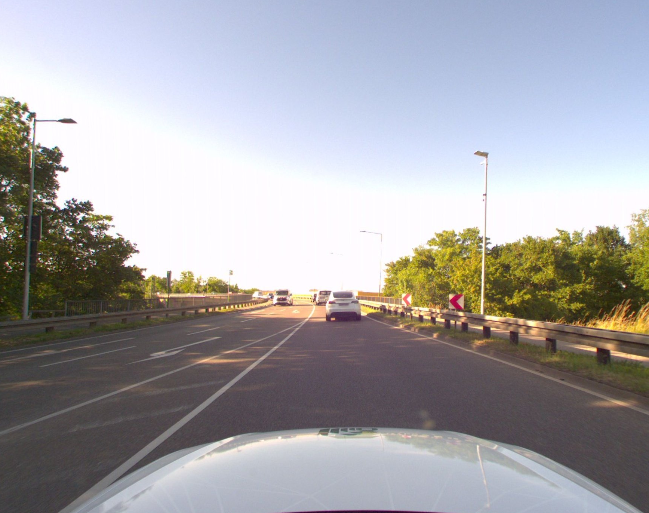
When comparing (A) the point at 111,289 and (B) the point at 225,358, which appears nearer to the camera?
(B) the point at 225,358

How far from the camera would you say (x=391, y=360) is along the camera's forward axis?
25.7ft

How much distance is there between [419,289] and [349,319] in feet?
29.2

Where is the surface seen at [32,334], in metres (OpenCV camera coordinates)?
(-9.77, 2.65, 12.55)

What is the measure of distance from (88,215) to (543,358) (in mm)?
20337

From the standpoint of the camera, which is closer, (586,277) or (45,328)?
(45,328)

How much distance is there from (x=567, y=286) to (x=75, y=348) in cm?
3728

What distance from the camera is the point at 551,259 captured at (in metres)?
33.2

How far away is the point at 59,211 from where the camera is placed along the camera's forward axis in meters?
18.4

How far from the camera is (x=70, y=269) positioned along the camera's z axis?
20.1 meters

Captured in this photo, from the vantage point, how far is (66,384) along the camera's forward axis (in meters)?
6.50

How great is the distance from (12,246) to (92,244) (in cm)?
319

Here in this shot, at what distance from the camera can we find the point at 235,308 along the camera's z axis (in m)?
34.2

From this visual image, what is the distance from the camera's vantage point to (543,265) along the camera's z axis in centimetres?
3382

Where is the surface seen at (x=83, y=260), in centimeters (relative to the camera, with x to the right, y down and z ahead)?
(-1300, 28, 2056)

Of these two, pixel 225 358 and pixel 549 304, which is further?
pixel 549 304

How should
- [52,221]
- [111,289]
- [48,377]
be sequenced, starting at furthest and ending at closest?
[111,289] > [52,221] > [48,377]

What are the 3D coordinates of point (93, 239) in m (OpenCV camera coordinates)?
(-12.11, -0.82, 20.03)

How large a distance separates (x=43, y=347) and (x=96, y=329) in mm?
3371

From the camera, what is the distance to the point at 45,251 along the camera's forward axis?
66.3ft

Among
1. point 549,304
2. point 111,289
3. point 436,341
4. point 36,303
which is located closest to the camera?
point 436,341

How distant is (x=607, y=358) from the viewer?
6.87m

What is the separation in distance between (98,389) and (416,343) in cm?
780
